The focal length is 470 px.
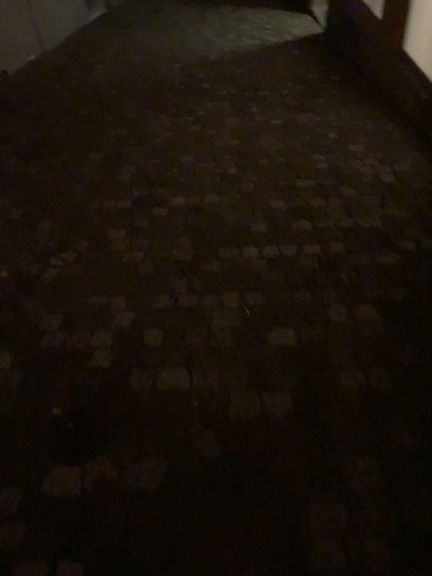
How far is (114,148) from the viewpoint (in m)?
3.12

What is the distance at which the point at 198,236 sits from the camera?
7.17 ft

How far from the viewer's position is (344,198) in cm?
236

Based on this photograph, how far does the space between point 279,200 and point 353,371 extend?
1.14m

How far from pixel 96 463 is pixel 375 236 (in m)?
1.45

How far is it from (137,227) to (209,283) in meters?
0.59

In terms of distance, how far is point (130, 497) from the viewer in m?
1.22

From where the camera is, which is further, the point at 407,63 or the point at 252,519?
the point at 407,63

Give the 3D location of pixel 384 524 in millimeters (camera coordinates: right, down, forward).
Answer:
(399, 570, 1116)

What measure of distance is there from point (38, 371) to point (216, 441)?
67cm

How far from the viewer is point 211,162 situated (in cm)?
284

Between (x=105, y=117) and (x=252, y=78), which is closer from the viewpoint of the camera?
(x=105, y=117)

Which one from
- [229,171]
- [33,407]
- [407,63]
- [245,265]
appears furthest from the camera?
[407,63]

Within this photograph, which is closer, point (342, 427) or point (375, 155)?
point (342, 427)

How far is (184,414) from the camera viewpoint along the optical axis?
4.66 feet

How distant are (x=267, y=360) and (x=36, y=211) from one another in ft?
5.20

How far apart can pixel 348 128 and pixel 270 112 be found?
631 millimetres

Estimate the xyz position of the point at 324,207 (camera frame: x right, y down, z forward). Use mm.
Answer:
(526, -362, 2293)

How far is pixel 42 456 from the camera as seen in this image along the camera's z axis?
136cm

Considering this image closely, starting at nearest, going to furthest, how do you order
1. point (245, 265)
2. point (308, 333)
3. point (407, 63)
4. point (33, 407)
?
1. point (33, 407)
2. point (308, 333)
3. point (245, 265)
4. point (407, 63)

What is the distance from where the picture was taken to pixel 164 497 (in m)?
1.23

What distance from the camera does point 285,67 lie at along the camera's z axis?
182 inches

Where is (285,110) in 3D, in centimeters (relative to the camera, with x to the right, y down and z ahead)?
(52, -126, 349)
